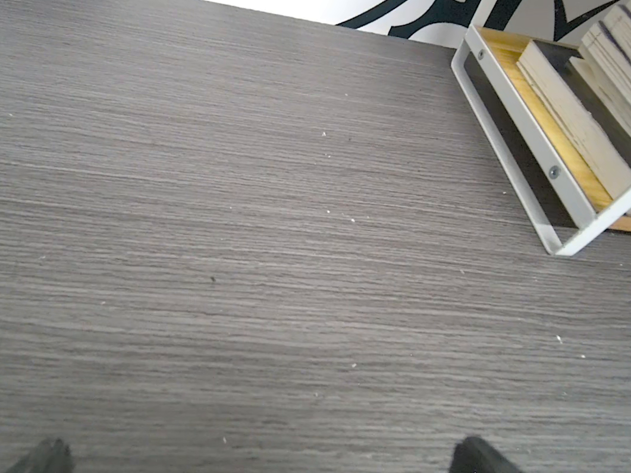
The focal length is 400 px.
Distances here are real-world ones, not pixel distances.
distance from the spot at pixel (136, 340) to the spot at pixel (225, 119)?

0.157 meters

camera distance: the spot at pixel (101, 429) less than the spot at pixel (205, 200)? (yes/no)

yes

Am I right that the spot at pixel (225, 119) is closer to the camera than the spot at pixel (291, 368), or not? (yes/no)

no

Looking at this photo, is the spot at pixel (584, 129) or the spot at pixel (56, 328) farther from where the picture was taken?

the spot at pixel (584, 129)

